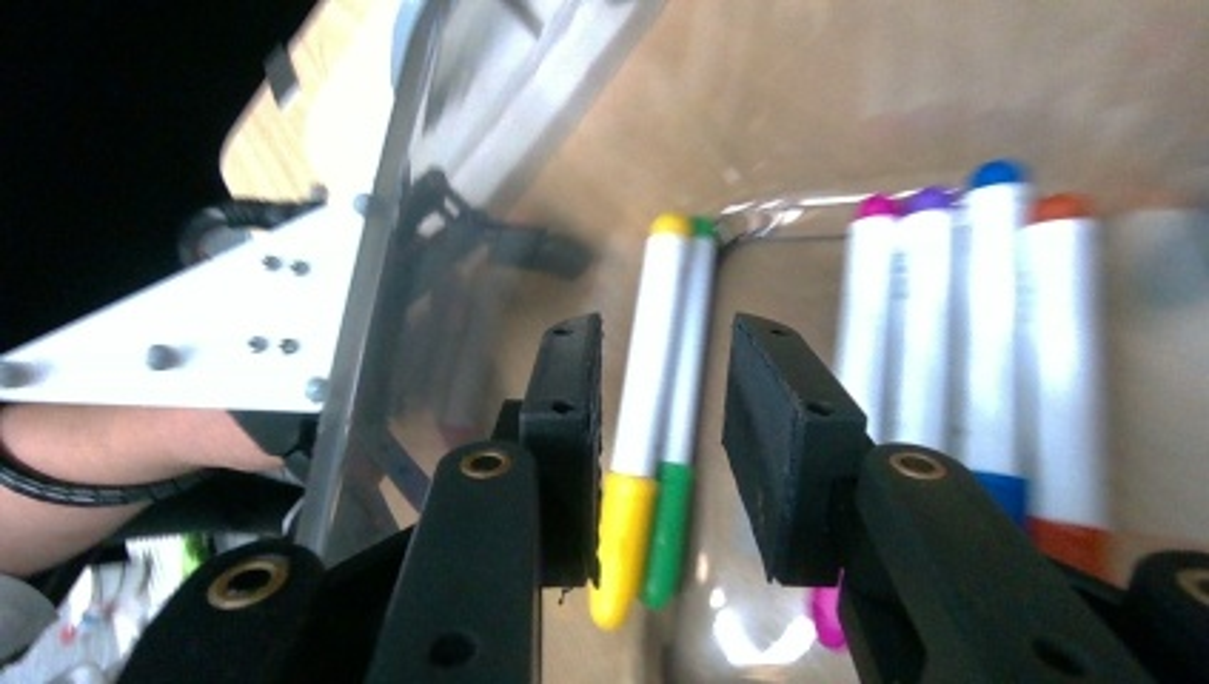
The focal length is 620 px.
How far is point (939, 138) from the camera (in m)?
0.21
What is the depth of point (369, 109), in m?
0.36
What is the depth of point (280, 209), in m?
0.18
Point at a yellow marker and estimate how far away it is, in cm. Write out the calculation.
Position in the image: (631, 488)
Opposite edges: (608, 629), (674, 215)
Size in pixels = √((674 − 608)² + (629 − 215)²) = 419 px
Physical size ≈ 13.4 cm
Depth = focal length × physical size / size in pixels = 620 × 13.4 / 419 = 19.8 cm
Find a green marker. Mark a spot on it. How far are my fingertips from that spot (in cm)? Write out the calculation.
Where the fingertips would meet: pixel (652, 377), depth ≈ 11.2 cm
Green marker: pixel (665, 557), depth ≈ 19.9 cm
Forward = object depth − fingertip depth = 19.9 − 11.2 = 8.7 cm
Right of the fingertips ≈ 1.1 cm
Down from the fingertips ≈ 6.3 cm
Distance = √(forward² + right² + down²) = √(8.7² + 1.1² + 6.3²) = 10.8 cm
